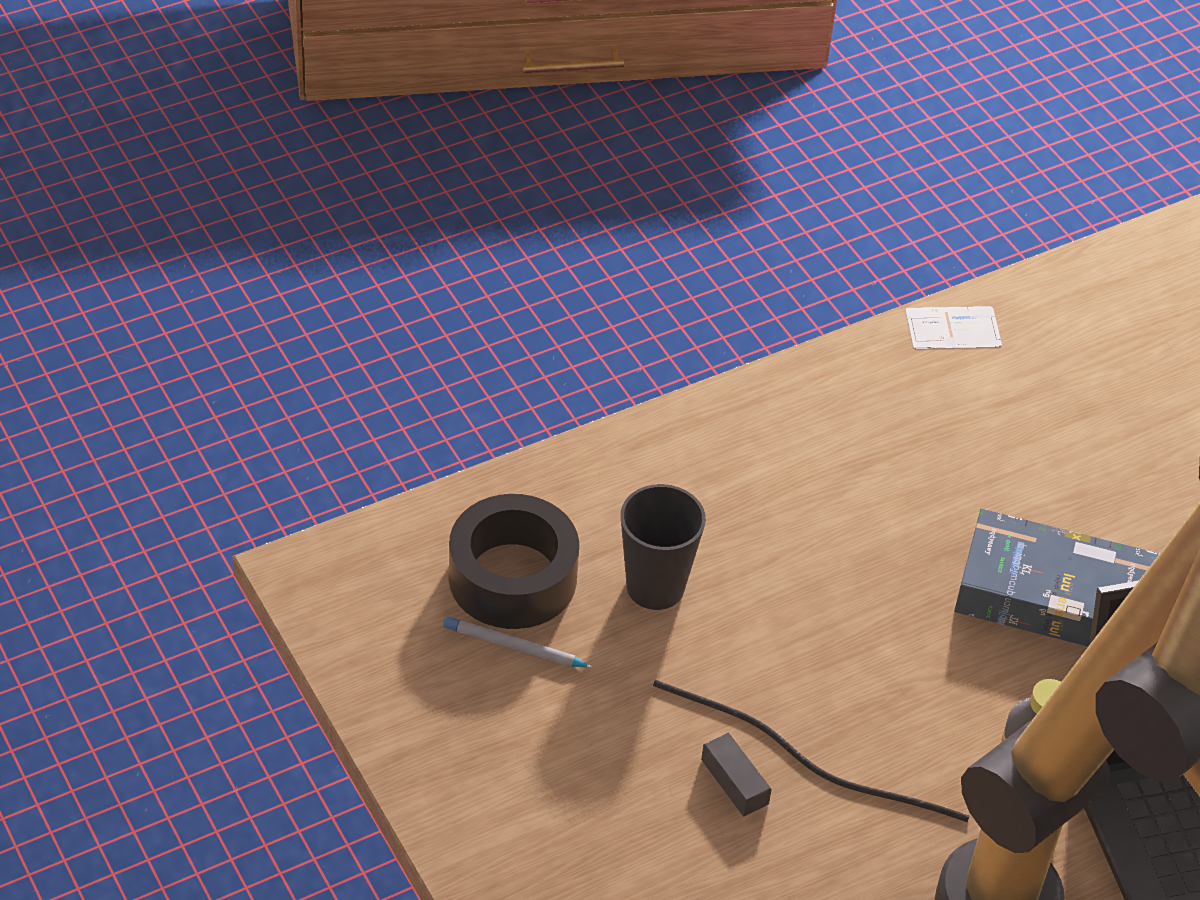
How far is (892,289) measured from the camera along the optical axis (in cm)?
368.1

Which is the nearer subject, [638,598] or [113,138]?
[638,598]

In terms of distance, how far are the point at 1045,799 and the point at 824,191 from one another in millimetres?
1962

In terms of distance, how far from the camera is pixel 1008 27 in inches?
160.23

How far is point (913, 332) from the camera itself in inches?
100.35

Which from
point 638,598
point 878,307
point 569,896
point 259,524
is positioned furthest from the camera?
point 878,307

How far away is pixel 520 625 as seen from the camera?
228.6cm

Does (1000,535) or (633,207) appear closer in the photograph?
(1000,535)

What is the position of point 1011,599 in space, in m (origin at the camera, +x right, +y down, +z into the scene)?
(0.356, 0.129, 2.291)

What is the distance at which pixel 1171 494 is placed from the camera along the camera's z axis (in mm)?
2430

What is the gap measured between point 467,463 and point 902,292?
68.3cm

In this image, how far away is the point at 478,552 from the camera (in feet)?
7.66

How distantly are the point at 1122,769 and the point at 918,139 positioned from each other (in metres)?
1.83

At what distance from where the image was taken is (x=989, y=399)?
2.50 meters

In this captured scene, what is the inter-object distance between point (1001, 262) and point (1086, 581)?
147.7 centimetres

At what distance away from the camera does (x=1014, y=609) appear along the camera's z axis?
2300mm

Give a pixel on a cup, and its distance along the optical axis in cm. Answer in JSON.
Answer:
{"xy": [660, 543], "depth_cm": 232.2}

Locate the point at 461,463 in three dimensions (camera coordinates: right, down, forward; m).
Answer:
(-0.179, 0.017, 3.430)
